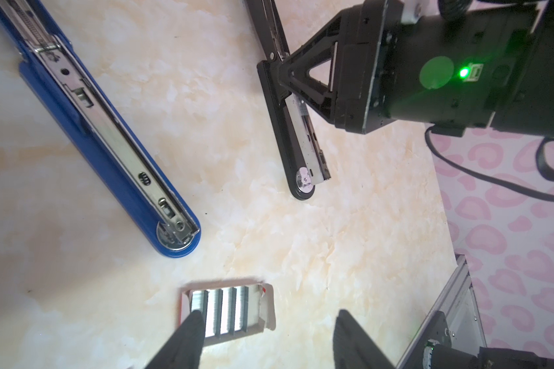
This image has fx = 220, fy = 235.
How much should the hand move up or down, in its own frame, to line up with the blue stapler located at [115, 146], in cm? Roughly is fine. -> 5 up
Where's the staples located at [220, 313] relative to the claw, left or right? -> left
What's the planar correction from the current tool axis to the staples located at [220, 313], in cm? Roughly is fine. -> 4 to the left and 8 down
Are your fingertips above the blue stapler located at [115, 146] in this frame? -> no
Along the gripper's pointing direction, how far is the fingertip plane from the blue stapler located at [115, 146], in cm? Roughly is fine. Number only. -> 8
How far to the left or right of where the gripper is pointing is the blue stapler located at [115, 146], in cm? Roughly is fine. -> 10 to the left
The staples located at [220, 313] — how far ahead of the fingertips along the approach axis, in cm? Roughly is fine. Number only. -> 7
